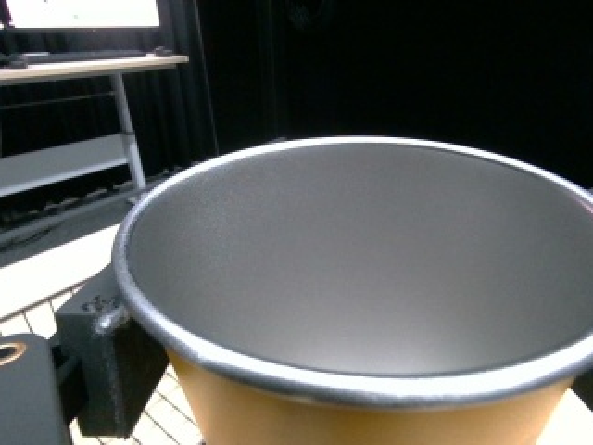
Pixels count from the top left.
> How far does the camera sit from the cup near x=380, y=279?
9 centimeters
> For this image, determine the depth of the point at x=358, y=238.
9 centimeters
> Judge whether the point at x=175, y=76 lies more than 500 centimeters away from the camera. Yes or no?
no
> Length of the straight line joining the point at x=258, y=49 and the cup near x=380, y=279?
160 centimeters
